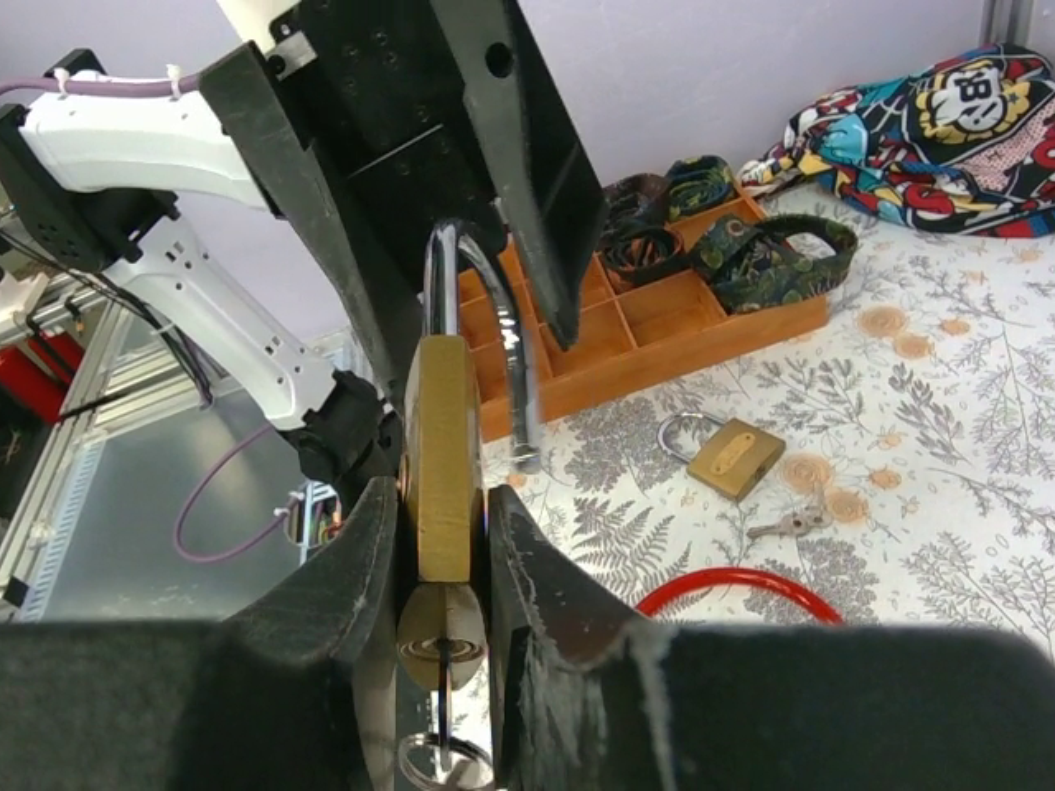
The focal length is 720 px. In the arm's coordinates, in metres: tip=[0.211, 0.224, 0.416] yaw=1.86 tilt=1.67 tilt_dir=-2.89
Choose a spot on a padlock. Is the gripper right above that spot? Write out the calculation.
Padlock: at (442, 432)
Where the gripper would land: (449, 491)
Error right in the image ≈ 0.010 m
Error up in the image ≈ -0.010 m (as if seen from straight overhead; perspective puts the point's pixel above the landing spot)
Image right, in the arm's axes = (cos(yaw), sin(yaw)) = (cos(1.86), sin(1.86)) = (-0.285, 0.958)
Image up, in the arm's axes = (-sin(yaw), cos(yaw)) = (-0.958, -0.285)
Move = error right × image right + error up × image up = 0.010 × (-0.285, 0.958) + (-0.010) × (-0.958, -0.285) = (0.007, 0.012) m
Target = tip + move = (0.211, 0.224) + (0.007, 0.012) = (0.218, 0.236) m
Length of the move = √(0.007² + 0.012²) = 0.014 m
Lined up (within 0.02 m)? 0.014 < 0.02, so yes
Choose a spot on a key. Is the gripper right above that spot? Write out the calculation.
Key: at (447, 656)
Where the gripper would land: (449, 491)
Error right in the image ≈ 0.003 m
Error up in the image ≈ -0.040 m
Image right, in the arm's axes = (cos(yaw), sin(yaw)) = (cos(1.86), sin(1.86)) = (-0.285, 0.958)
Image up, in the arm's axes = (-sin(yaw), cos(yaw)) = (-0.958, -0.285)
Move = error right × image right + error up × image up = 0.003 × (-0.285, 0.958) + (-0.040) × (-0.958, -0.285) = (0.037, 0.014) m
Target = tip + move = (0.211, 0.224) + (0.037, 0.014) = (0.248, 0.238) m
Length of the move = √(0.037² + 0.014²) = 0.040 m
Lined up (within 0.02 m)? 0.040 ≥ 0.02, so no
